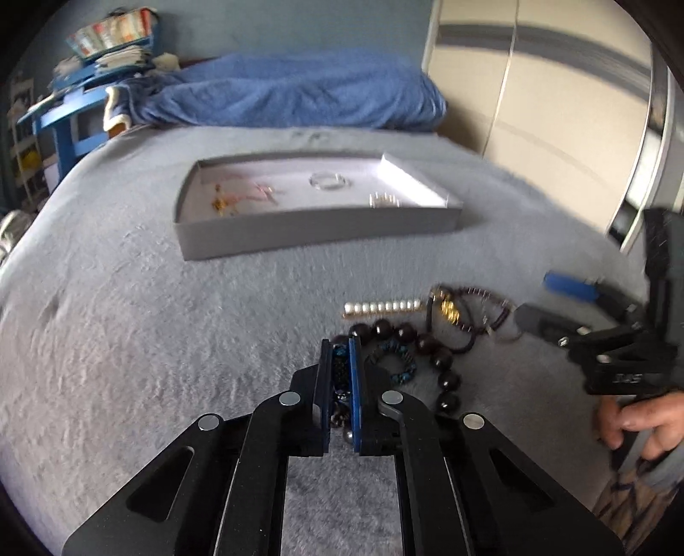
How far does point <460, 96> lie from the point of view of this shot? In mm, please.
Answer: 1333
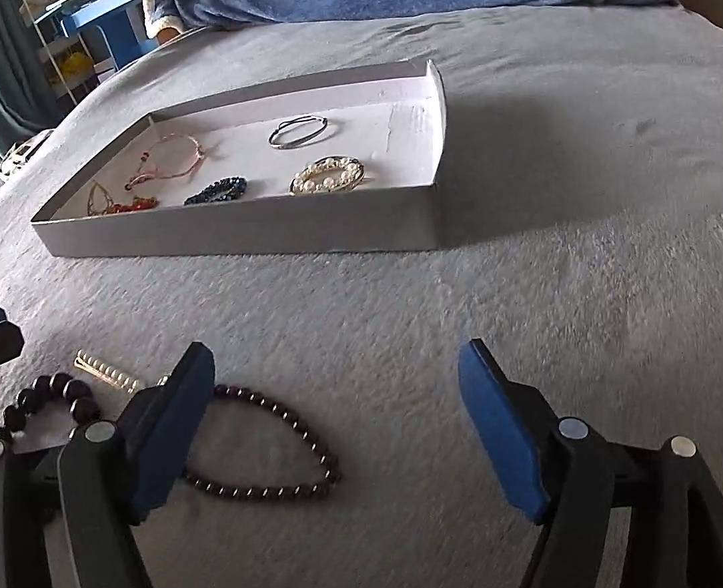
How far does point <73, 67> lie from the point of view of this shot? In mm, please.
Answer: 1540
